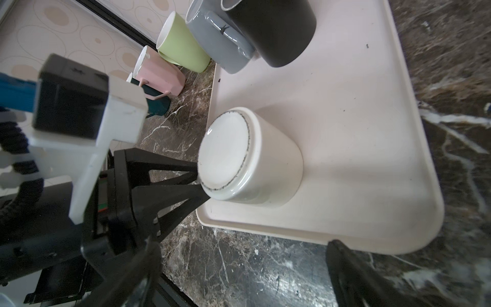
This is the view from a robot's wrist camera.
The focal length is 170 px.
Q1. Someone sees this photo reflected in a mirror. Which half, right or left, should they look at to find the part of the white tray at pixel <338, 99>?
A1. Left.

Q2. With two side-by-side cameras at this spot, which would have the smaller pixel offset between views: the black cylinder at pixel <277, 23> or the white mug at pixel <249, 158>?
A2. The black cylinder.

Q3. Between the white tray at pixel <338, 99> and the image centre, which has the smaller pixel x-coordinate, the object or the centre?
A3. The centre.

